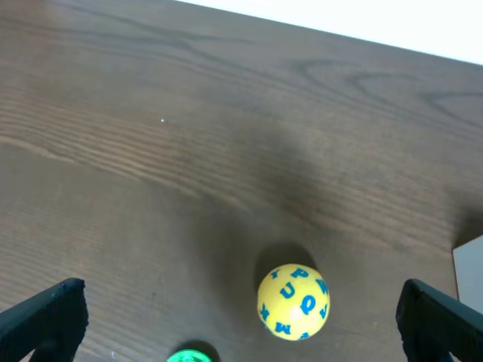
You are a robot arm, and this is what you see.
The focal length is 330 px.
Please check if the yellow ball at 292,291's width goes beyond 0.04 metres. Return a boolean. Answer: true
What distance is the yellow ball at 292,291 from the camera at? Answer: That's 272 millimetres.
